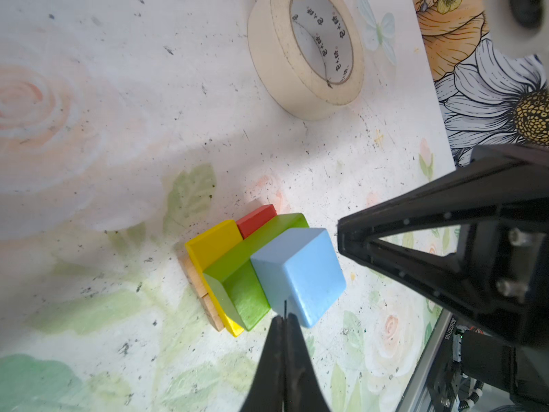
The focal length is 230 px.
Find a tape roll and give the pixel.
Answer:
(306,57)

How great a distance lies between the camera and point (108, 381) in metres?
0.132

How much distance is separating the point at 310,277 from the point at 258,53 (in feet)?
0.579

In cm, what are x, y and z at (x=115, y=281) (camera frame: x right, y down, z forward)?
(-8.9, 4.0, 13.7)

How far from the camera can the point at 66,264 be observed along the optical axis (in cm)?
12.6

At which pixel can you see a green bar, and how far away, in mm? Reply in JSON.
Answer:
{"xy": [246, 292], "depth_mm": 116}

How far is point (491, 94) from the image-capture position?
44.4 cm

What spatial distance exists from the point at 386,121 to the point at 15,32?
0.353 metres

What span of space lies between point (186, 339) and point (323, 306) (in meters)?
0.102

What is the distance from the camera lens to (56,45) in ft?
0.423

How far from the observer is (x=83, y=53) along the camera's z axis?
135 mm

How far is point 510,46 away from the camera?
84 mm

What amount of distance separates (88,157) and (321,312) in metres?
0.146

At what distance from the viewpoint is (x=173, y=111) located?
0.160 m

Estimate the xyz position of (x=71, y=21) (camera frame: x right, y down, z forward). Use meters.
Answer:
(-0.115, -0.098, 0.133)

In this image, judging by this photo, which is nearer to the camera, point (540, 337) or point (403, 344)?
point (540, 337)

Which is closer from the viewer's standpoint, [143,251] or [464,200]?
[464,200]

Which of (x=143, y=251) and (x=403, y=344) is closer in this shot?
(x=143, y=251)

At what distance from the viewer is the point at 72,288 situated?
0.127 metres
